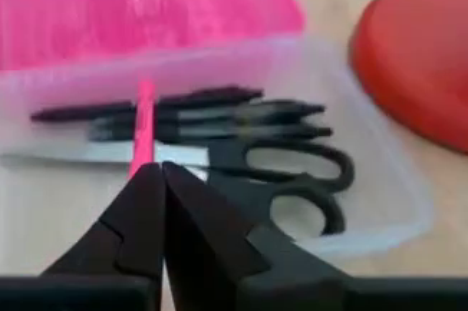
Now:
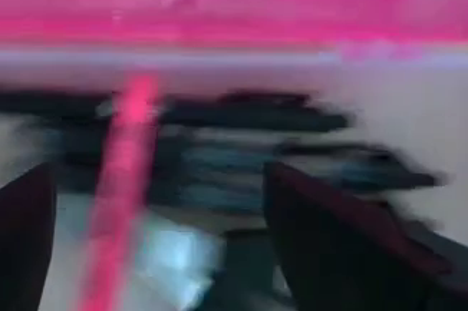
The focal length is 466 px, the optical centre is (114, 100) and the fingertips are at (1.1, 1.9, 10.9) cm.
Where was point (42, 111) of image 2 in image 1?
[100, 113]
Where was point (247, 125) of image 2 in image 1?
[208, 105]
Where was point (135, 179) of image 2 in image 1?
[152, 142]
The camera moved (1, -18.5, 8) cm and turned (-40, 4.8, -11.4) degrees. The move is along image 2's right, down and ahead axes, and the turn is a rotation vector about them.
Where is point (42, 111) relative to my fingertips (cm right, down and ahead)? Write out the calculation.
In image 1: (100, 113)
Lens distortion: small
With the camera's turn undone = (100, 113) rotated by (40, -4.8, 11.4) degrees = (87, -278)
Disparity in y = -278 - 111 = -389 px
Pixels from centre = -278 - 100 = -378 px
Depth = (focal length * move down - pixels from centre * move ahead) / disparity = (466 * (-18.5) - (-378) * 8) / (-389) = (-8621 - (-3024)) / (-389) = -5597 / (-389) = 14.4 cm
Right of the camera = (x - centre x) * depth / focal length = (42 - 114) * 14.4 / 466 = -2.2 cm
Down from the camera = (y - centre y) * depth / focal length = (111 - 100) * 14.4 / 466 = 0.3 cm
From the fingertips = (right, down, depth) - fingertips = (-2.2, 0.3, 14.4) - (1.1, 1.9, 10.9) = (-3.3, -1.6, 3.5) cm
Between the fingers? no
